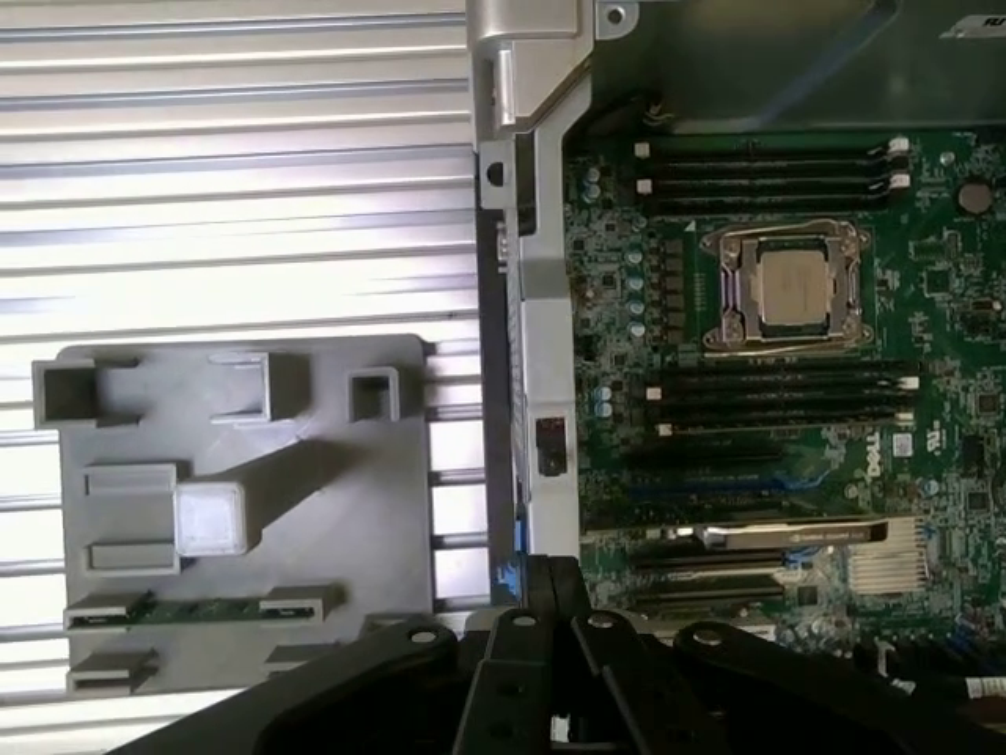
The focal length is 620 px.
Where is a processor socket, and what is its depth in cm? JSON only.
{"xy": [788, 276], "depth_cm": 35.4}
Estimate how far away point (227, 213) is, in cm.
37.3
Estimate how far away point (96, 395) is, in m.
0.37
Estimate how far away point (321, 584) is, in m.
0.37
